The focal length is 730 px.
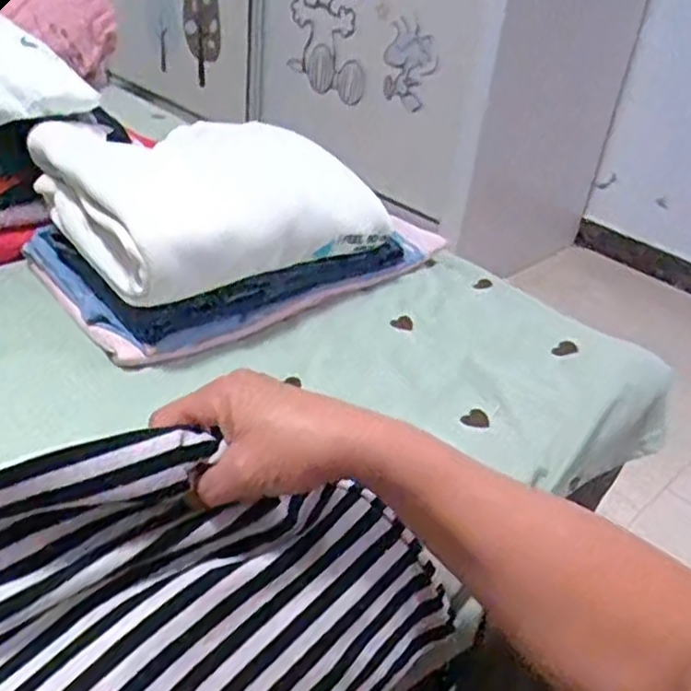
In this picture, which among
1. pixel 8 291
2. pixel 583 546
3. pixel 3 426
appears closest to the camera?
pixel 583 546

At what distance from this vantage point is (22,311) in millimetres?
658

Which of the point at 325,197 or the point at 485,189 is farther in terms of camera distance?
the point at 485,189

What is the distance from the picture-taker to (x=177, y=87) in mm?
2122

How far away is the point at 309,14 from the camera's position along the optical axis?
5.694ft

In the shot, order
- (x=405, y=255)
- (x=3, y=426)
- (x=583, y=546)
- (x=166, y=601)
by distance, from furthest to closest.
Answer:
(x=405, y=255)
(x=3, y=426)
(x=166, y=601)
(x=583, y=546)

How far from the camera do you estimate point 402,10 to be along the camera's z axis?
153.6 cm

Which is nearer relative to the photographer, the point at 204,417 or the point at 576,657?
the point at 576,657

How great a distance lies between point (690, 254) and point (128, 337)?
1684 millimetres

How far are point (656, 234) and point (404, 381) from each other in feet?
4.976

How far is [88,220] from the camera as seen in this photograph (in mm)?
616

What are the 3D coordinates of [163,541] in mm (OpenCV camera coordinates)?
(-104, 112, 416)

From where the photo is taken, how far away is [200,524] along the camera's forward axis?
0.423 meters

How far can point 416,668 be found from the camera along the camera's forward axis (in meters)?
0.481

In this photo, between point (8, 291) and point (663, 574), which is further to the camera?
point (8, 291)

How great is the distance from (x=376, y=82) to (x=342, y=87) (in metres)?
0.124

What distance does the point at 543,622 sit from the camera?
1.228 feet

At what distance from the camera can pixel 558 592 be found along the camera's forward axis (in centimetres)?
36.8

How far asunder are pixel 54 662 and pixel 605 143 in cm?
173.2

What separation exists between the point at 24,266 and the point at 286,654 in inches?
18.79

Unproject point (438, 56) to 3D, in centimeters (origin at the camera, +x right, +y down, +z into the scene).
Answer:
(19.9, -62.1, 156.5)

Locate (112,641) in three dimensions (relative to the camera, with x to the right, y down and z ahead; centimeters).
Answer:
(-12.6, 16.0, 39.2)
